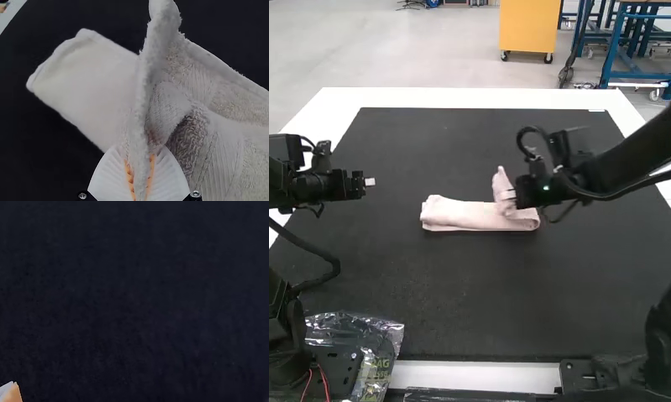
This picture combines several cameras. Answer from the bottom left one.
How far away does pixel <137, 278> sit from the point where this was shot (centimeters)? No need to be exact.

26 centimeters

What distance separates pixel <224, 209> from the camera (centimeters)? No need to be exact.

32 centimeters

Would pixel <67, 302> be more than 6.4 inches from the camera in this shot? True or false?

true

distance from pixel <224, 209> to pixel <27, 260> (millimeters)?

178 millimeters

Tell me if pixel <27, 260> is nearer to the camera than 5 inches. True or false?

false

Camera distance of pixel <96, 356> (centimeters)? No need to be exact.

22 centimeters

